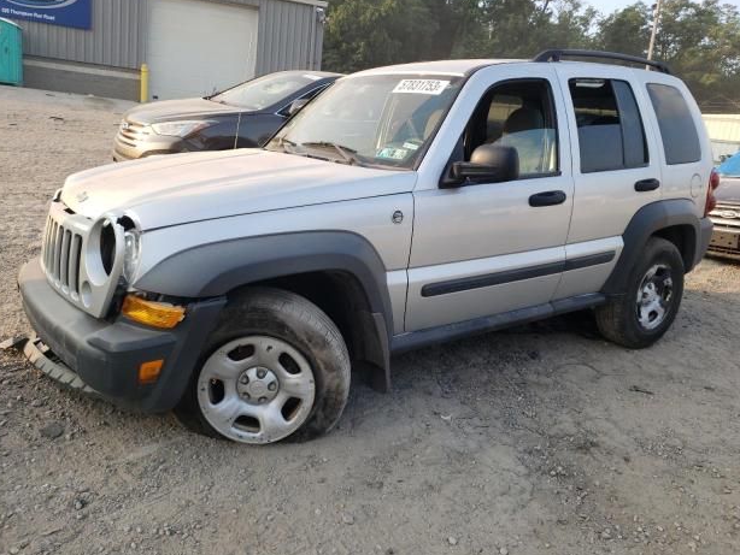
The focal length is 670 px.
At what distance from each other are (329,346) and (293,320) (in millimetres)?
209

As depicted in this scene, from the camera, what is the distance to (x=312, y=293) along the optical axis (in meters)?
3.27

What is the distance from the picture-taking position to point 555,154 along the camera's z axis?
3.92 m

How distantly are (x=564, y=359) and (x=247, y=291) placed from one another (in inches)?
96.7

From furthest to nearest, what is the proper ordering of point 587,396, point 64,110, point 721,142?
point 721,142 > point 64,110 > point 587,396

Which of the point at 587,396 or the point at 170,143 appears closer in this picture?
the point at 587,396

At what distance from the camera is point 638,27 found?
60.3m

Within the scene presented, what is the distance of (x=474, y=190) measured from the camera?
344 cm

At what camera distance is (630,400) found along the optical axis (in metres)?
3.96

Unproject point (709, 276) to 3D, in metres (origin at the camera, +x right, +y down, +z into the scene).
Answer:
(3.68, -0.01, 7.28)

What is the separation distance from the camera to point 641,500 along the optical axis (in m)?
2.98

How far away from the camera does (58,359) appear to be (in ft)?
10.3

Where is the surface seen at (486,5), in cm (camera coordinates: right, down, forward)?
(905, -2120, 5219)

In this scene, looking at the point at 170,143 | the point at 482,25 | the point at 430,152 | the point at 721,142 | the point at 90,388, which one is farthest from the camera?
the point at 482,25

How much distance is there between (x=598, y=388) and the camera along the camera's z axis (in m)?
4.08

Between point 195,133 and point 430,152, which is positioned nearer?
point 430,152

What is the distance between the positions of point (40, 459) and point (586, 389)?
2948mm

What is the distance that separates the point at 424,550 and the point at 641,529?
95 centimetres

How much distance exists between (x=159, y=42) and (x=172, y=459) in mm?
19557

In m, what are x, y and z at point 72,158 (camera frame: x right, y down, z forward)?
(-4.27, -1.72, 9.69)

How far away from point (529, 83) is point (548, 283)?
117cm

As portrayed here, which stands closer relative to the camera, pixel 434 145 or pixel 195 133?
pixel 434 145

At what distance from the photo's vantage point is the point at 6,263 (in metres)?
5.03
